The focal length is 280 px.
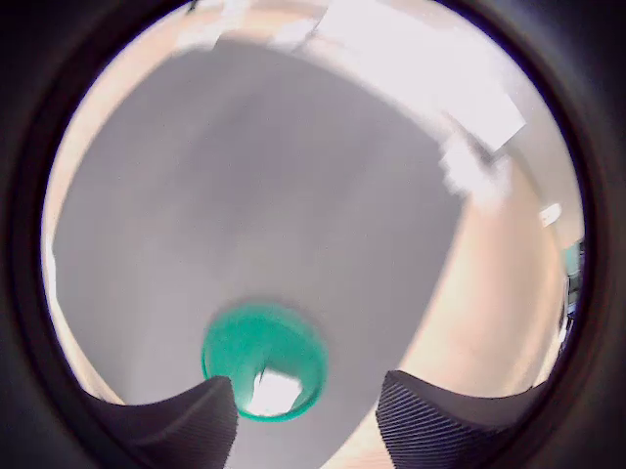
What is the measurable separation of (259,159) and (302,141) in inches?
1.30

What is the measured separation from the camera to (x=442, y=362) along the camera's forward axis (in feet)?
0.60

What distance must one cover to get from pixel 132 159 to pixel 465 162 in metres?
0.30

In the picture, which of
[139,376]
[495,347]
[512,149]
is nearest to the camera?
[139,376]

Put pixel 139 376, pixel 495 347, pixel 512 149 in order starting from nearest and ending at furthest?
pixel 139 376
pixel 495 347
pixel 512 149

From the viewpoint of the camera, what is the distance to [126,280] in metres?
0.15

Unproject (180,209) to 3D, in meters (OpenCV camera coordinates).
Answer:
(-0.090, -0.022, 0.162)

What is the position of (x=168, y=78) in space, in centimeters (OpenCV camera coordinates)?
(-14.7, -16.4, 17.0)

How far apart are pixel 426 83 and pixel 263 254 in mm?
306

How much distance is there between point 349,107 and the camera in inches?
7.65

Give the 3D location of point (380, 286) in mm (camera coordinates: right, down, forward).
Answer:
(44, 30, 181)

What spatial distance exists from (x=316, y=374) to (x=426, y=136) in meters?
0.21

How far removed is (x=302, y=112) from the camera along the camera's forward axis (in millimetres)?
186

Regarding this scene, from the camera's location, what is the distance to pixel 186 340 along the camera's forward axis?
0.15 meters

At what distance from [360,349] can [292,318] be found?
0.167 feet

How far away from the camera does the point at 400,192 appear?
19.2 centimetres

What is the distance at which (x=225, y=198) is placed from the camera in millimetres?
169

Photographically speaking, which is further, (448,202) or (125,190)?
(448,202)

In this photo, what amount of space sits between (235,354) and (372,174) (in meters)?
0.15

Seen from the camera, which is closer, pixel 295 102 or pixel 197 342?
pixel 197 342

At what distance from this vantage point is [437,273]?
19.1cm

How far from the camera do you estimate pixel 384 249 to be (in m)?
0.18

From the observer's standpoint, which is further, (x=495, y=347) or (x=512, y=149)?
(x=512, y=149)
